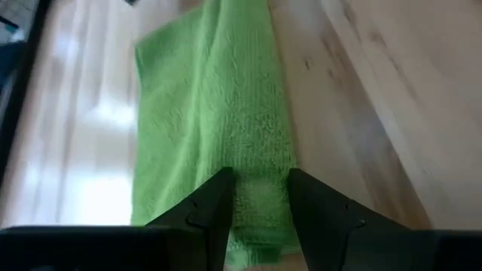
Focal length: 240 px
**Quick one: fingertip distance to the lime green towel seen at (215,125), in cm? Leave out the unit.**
3.8

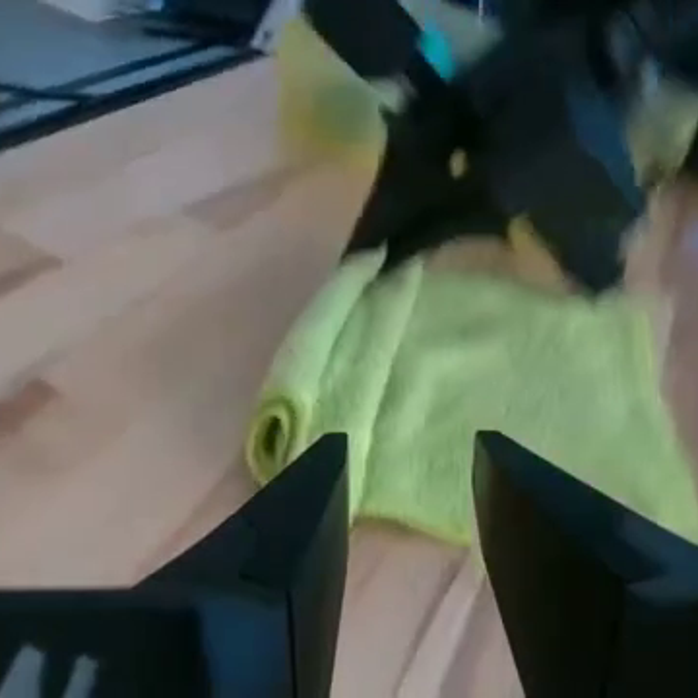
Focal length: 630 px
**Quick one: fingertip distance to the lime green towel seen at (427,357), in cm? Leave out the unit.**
17.3

